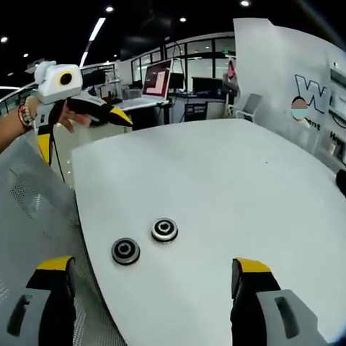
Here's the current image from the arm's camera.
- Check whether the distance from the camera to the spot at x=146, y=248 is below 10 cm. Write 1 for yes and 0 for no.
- 0
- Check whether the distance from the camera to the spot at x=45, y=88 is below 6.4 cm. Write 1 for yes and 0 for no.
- 0
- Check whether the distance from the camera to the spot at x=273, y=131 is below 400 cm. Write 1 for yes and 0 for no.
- 1
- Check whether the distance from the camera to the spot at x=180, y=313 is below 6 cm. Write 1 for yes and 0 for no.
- 0
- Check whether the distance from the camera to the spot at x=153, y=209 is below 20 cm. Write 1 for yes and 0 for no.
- 0
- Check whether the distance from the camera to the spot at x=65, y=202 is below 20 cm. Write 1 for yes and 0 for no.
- 0
